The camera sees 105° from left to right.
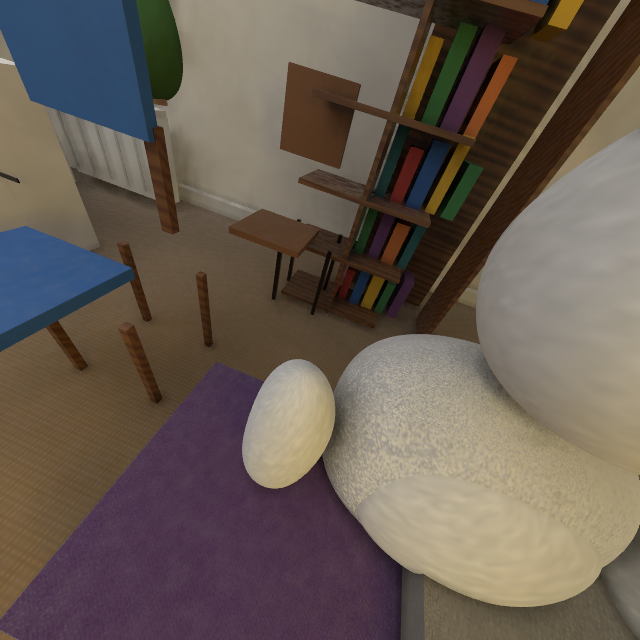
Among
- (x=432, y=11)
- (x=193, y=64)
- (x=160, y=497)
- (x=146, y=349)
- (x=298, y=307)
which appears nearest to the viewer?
(x=160, y=497)

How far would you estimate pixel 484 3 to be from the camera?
2.559ft

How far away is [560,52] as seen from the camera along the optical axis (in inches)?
42.42

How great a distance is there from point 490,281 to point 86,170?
326.9 centimetres

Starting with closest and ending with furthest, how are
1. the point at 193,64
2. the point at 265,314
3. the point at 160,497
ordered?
the point at 160,497
the point at 265,314
the point at 193,64

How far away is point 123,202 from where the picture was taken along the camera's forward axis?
7.161 ft

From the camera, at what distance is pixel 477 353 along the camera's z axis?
0.63 metres

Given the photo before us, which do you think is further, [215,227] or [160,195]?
[215,227]

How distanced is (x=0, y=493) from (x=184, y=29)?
279.6cm

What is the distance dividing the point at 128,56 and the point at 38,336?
1.20 meters

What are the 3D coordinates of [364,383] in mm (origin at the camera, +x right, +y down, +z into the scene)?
(126, 179, 688)

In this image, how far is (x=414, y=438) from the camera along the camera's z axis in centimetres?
56.6

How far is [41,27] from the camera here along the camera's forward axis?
2.159 feet

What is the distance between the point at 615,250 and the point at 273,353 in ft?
4.14

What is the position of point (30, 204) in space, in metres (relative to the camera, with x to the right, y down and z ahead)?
(-1.500, -0.599, 1.263)

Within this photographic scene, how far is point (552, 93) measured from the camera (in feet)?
3.78

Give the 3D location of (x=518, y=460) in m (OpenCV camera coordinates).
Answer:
(0.412, 0.291, 0.505)

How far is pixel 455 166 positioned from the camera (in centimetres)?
115.9

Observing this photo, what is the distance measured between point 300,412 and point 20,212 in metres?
1.81

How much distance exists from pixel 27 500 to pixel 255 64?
8.601 feet

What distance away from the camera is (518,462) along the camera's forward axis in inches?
19.88

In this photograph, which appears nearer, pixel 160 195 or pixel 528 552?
pixel 528 552

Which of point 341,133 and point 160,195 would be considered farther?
point 341,133
